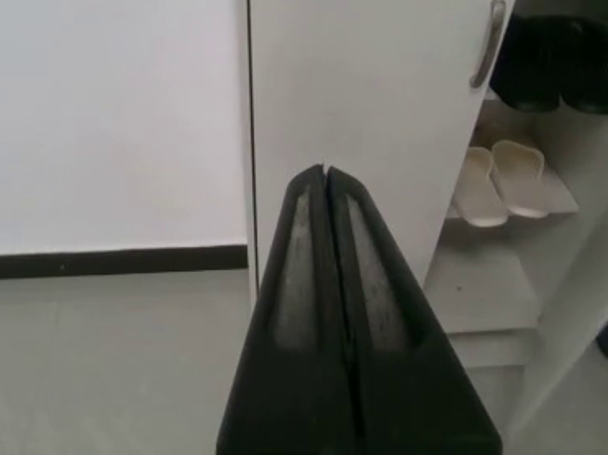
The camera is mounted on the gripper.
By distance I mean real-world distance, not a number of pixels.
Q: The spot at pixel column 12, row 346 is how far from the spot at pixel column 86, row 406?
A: It's about 0.213 m.
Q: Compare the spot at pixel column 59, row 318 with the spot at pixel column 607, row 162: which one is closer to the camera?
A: The spot at pixel column 607, row 162 is closer to the camera.
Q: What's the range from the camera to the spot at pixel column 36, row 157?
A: I'd say 0.935 m.
